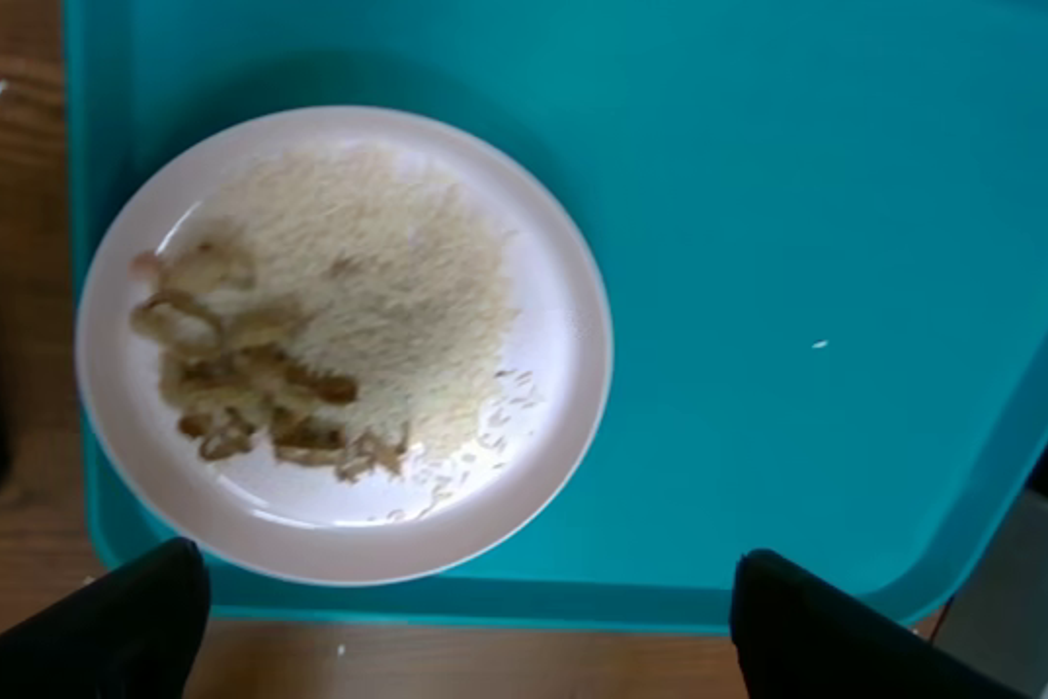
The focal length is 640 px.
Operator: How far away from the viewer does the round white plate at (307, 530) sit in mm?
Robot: 266
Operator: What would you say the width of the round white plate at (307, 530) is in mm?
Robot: 183
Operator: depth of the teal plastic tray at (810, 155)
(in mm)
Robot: 234
